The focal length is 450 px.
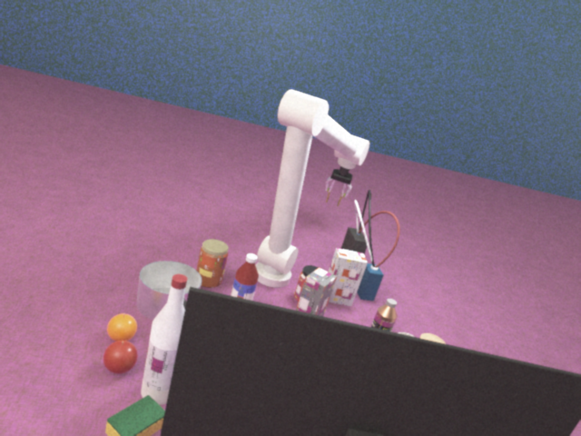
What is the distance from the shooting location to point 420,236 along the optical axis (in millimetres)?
2352

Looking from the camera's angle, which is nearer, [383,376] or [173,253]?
[383,376]

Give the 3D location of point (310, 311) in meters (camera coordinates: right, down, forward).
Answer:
(0.061, 0.278, 1.347)

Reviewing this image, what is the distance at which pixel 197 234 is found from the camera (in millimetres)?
1738

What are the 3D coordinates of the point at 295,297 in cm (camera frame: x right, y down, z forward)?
(1.7, 26.3, 148.9)

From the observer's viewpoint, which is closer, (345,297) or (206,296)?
(206,296)

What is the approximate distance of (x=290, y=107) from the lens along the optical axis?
122.4 centimetres

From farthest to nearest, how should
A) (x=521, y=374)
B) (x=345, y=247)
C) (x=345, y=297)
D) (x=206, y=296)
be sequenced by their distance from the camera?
(x=345, y=247)
(x=345, y=297)
(x=521, y=374)
(x=206, y=296)

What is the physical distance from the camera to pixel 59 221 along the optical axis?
5.148 ft

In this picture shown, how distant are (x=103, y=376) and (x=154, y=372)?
0.499ft

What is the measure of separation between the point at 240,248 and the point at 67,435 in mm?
945

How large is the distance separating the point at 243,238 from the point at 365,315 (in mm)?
584

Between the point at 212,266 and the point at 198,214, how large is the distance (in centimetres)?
55.7

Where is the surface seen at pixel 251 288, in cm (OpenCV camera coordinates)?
(-11.3, 20.2, 129.4)

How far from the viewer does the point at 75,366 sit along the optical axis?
1013 mm

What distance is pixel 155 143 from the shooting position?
2655mm

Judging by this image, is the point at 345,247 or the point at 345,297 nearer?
the point at 345,297

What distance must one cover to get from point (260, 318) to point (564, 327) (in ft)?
5.538

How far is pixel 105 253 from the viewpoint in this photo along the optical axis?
1.457 meters

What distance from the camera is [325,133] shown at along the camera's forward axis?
1.388 metres

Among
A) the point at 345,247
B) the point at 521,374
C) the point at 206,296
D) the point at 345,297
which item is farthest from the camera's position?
the point at 345,247

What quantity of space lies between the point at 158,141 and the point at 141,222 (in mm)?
1117

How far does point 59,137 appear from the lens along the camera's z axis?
2.327 meters
